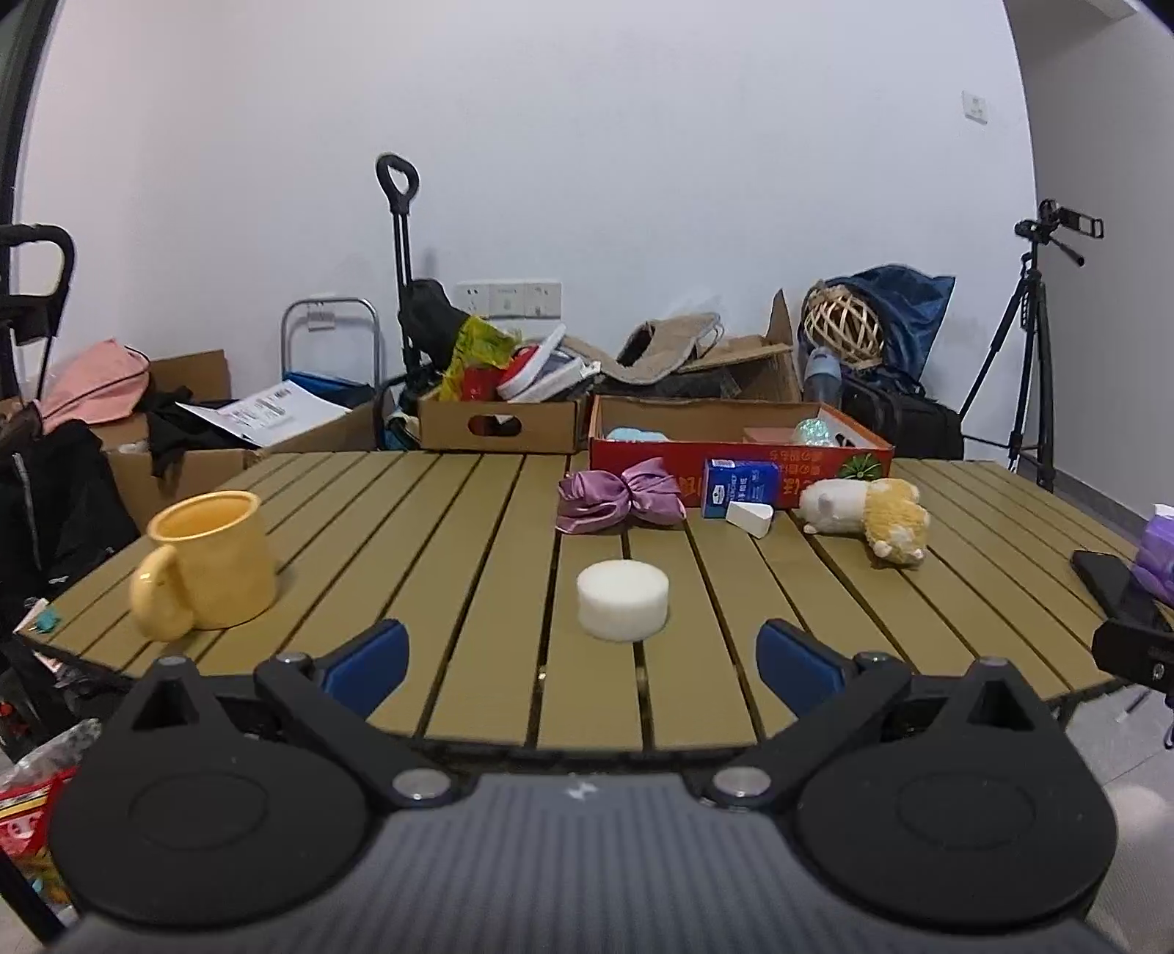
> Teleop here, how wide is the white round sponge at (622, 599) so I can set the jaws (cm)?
6.0
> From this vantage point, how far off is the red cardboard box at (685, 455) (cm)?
53.3
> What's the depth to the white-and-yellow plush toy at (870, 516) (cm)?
44.0
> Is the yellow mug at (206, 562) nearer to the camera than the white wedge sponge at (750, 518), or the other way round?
yellow mug
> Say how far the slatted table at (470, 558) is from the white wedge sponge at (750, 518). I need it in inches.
10.1
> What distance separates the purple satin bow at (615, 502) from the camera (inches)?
19.0
